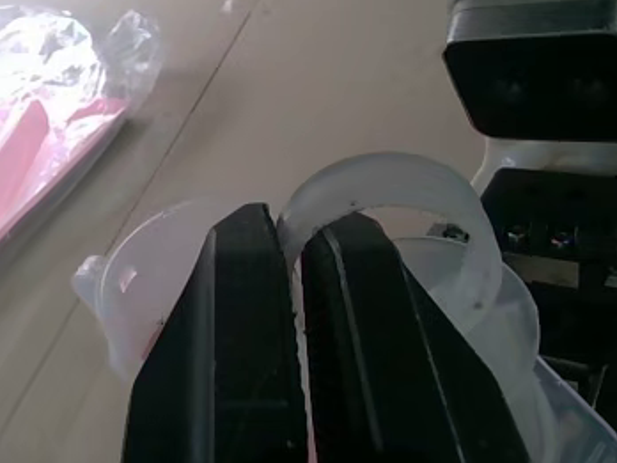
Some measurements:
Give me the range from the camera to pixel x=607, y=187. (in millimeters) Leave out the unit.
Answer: 177
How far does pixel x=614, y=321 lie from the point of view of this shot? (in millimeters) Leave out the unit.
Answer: 169
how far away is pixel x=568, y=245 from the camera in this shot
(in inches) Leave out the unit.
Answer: 6.8
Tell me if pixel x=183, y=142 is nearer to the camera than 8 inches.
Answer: No
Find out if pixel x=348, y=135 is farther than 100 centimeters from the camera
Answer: No
